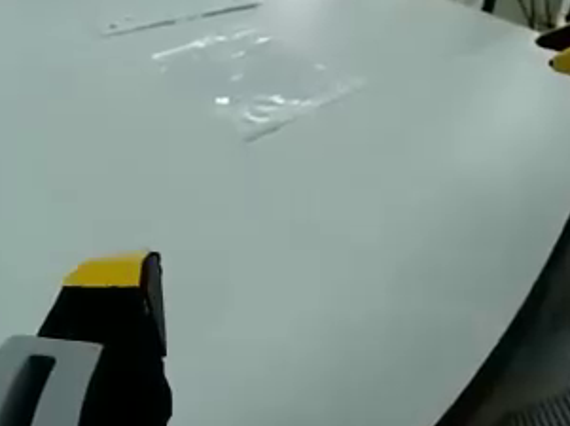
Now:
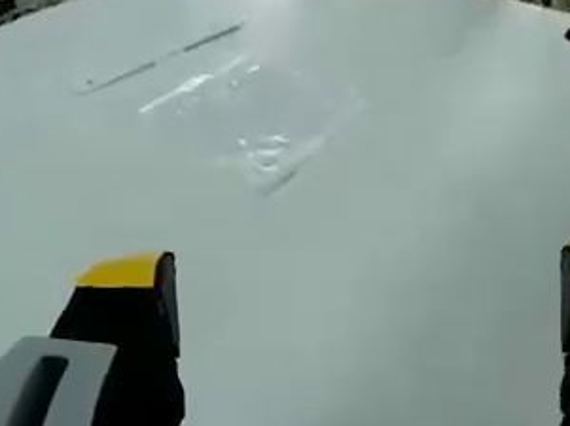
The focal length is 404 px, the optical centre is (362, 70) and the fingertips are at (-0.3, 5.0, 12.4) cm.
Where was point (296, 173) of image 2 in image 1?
[285, 126]
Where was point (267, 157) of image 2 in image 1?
[260, 111]
